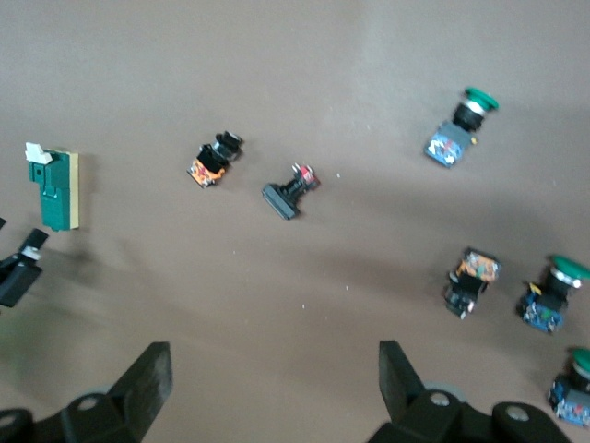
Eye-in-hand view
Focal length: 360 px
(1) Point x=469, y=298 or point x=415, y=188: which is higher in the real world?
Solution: point x=469, y=298
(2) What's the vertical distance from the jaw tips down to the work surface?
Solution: 29.7 centimetres
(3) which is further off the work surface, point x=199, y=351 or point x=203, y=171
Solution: point x=203, y=171
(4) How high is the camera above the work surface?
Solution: 43.5 centimetres
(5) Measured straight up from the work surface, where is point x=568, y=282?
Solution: 2.8 centimetres
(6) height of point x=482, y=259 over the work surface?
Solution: 2.5 centimetres
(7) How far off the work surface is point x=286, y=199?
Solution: 2.5 centimetres
